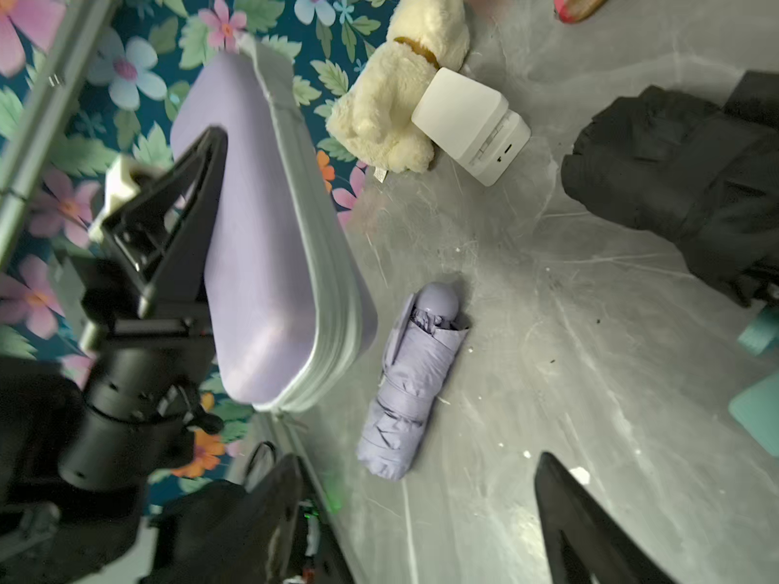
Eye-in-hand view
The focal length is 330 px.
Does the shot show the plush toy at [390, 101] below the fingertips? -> No.
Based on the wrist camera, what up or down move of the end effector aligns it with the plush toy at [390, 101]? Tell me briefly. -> Moving 9.6 centimetres up aligns it.
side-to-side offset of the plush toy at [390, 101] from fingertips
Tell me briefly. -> I'd say 2.4 centimetres left.
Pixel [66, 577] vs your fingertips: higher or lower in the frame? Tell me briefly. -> In the frame, pixel [66, 577] appears lower than the fingertips.
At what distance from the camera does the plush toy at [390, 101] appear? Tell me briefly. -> About 39.5 centimetres from the camera.
